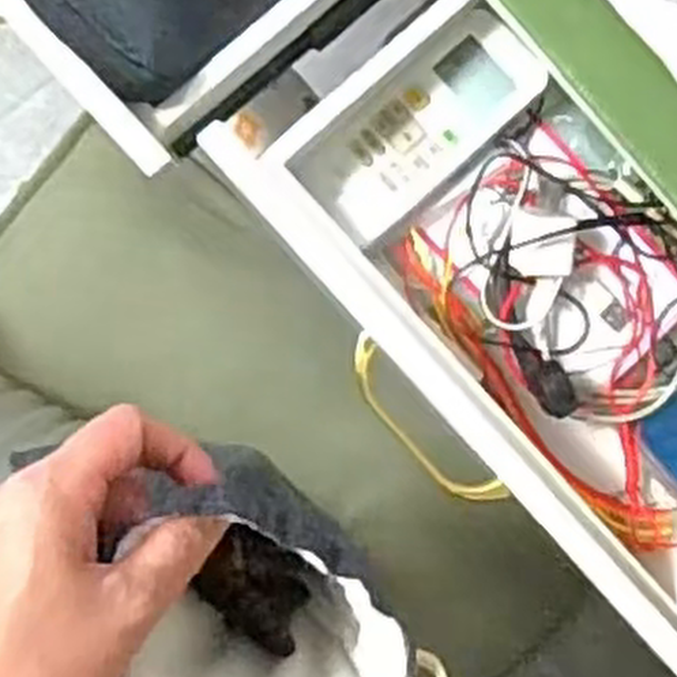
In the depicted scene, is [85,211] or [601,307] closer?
[601,307]

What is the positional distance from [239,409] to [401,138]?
234 millimetres

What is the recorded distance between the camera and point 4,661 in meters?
0.288

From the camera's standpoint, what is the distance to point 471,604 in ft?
2.339

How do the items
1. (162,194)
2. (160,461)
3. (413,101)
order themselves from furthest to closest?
1. (162,194)
2. (413,101)
3. (160,461)

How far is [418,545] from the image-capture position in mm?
710

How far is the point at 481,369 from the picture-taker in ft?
1.825

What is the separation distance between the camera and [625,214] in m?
0.539

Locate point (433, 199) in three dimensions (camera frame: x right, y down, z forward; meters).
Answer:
(0.048, -0.070, 0.537)

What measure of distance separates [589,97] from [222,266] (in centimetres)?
30.5

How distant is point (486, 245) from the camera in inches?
21.44

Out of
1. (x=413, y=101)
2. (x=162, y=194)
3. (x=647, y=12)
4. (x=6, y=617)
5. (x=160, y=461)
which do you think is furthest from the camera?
(x=162, y=194)

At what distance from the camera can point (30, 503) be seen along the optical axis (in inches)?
12.07

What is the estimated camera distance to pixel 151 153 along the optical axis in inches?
18.41

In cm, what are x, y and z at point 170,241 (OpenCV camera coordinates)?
(-10.6, -6.2, 69.8)

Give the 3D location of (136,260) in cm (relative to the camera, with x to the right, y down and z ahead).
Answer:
(-12.7, -5.0, 70.1)

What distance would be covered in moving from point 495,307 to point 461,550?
0.229 metres

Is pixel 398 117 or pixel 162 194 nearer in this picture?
pixel 398 117

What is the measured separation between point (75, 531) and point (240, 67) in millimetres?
258

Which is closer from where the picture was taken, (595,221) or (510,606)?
(595,221)

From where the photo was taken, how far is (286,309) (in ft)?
2.276

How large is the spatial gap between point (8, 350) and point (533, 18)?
41.2cm

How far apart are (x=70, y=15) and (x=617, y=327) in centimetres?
30.1
